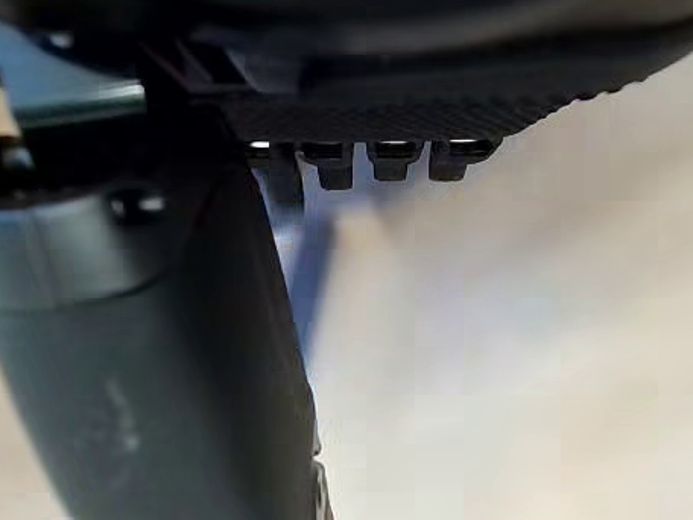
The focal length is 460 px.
Depth estimate for point (692,488), please. (Unit: inches) A rough figure will do. -> 5 inches
What's the depth to point (207,266)? (Unit: inches) A rough figure will do. -> 2 inches
Estimate depth: point (216,355). (Unit: inches) A rough figure will do. -> 2 inches
Could you estimate how far point (251,38) is from the camera? (Unit: inches) A rough figure will do. -> 2 inches
I need the actual distance from point (249,260) to point (692,488), not the on-screen one. (Unit: inches) A rough figure will do. -> 5 inches
